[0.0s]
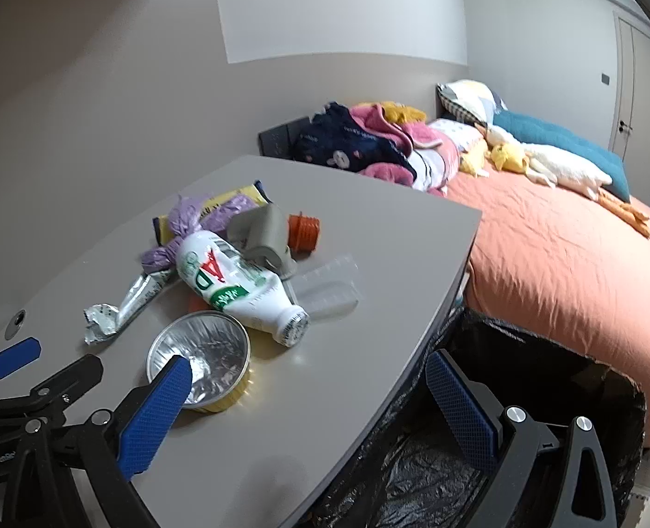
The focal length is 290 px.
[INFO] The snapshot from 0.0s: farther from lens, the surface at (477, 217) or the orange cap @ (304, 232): The surface at (477, 217).
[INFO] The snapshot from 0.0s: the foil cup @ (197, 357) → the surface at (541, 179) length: 148.2 centimetres.
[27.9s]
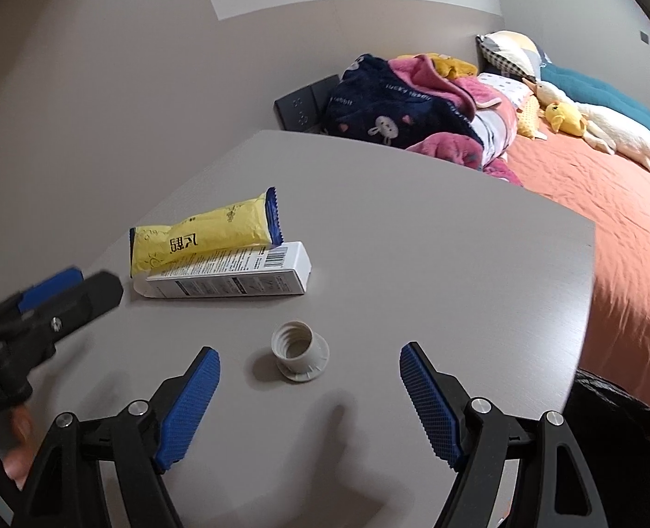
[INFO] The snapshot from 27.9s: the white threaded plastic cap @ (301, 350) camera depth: 15.5 centimetres.
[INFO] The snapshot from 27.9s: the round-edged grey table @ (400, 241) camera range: 21.0 centimetres.
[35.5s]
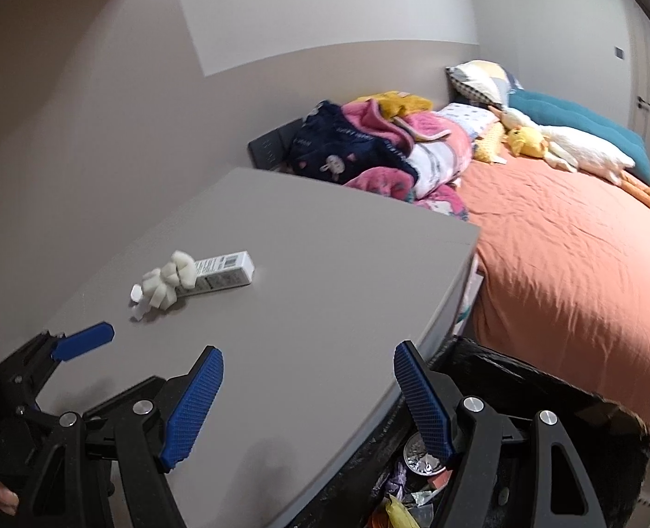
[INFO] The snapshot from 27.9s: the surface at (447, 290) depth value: 17.4 centimetres.
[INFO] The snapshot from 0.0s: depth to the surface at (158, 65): 33.8 centimetres.
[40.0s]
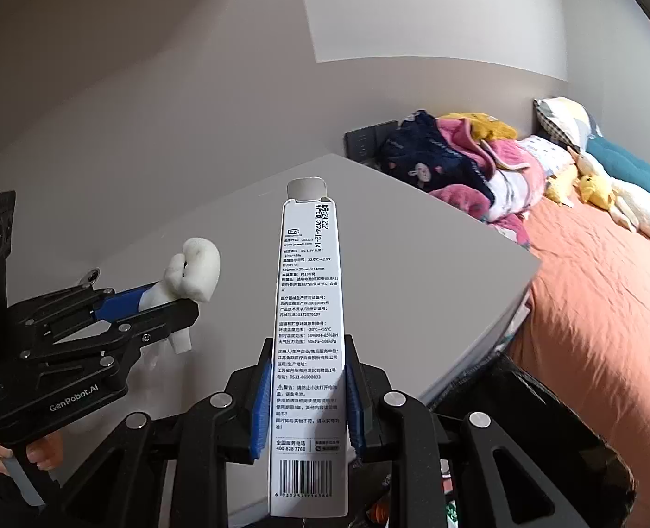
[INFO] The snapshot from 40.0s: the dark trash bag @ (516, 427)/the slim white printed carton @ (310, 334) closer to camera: The slim white printed carton.
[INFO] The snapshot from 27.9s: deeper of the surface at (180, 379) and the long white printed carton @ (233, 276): The long white printed carton @ (233, 276).
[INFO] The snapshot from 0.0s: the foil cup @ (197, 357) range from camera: 20.8 centimetres.
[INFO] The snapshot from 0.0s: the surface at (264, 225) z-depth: 24.6 centimetres.
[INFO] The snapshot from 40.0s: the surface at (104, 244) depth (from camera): 42.7 centimetres.
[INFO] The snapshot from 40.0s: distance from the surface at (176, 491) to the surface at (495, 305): 31.1 centimetres.
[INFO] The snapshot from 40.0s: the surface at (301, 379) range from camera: 9.6 centimetres.
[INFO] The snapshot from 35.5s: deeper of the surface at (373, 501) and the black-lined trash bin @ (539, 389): The surface at (373, 501).
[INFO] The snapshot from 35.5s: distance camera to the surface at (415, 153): 62.3 centimetres.
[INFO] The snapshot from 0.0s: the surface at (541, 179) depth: 101.9 centimetres.
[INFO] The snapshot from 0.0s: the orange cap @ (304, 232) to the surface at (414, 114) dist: 77.2 centimetres.
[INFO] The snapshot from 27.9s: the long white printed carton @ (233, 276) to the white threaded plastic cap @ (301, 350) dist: 7.3 centimetres.
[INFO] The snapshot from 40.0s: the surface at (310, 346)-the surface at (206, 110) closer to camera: The surface at (310, 346).
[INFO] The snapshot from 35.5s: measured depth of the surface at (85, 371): 24.3 centimetres.
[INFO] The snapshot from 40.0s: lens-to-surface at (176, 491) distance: 3.9 centimetres.
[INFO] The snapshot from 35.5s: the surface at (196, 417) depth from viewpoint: 8.0 centimetres.
